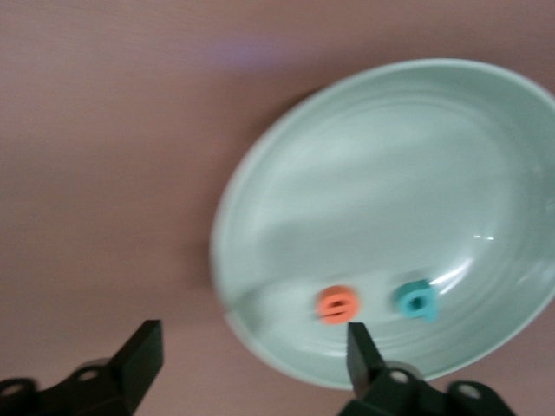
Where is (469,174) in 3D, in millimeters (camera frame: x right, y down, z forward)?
(105, -19, 184)

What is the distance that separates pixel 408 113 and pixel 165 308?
0.18 metres

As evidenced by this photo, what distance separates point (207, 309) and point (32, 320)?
11.3 centimetres

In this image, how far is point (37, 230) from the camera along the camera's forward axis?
188 millimetres

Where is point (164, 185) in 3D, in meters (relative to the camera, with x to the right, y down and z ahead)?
(-0.062, -0.013, 0.181)

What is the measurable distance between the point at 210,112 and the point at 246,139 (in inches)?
0.87

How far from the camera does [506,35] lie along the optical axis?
159 millimetres

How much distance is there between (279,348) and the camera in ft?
0.69

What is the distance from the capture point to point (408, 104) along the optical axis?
0.16 m

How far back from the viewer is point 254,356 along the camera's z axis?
23.9 centimetres

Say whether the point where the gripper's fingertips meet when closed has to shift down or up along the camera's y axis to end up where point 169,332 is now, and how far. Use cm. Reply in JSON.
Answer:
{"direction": "down", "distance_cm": 2.3}

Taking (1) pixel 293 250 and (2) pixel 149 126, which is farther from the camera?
(1) pixel 293 250

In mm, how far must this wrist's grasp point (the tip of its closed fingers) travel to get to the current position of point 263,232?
53

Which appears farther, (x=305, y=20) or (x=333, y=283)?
(x=333, y=283)

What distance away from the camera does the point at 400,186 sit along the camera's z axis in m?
0.18

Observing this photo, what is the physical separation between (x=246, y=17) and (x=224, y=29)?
11mm

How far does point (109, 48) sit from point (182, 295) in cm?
14.3

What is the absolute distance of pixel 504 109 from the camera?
159mm

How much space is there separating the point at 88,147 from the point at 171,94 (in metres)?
0.05

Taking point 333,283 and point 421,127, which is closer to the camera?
point 421,127

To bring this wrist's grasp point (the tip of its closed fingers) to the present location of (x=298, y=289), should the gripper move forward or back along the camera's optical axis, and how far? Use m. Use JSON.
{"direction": "forward", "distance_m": 0.045}

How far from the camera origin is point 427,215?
19.4cm

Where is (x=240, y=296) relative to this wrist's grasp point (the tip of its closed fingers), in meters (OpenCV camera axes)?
(-0.012, -0.010, 0.028)

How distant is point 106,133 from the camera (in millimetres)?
168

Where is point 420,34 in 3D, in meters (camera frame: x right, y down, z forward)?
(0.066, -0.082, 0.156)
